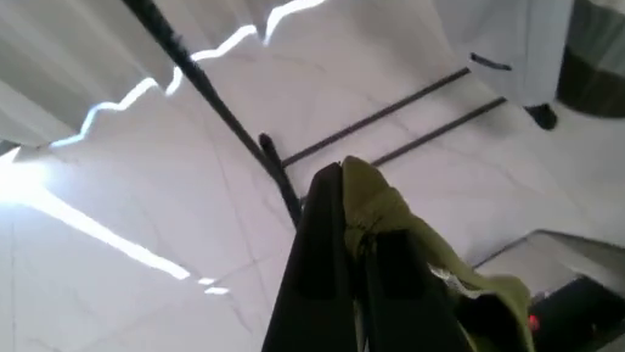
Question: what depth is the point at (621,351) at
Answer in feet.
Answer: 1.4 ft

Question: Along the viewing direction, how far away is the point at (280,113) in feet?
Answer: 4.3 ft

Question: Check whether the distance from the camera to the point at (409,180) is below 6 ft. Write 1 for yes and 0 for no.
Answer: 1

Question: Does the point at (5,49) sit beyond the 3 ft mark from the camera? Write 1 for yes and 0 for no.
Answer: 1

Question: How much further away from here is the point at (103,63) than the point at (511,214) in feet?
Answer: 1.2 ft

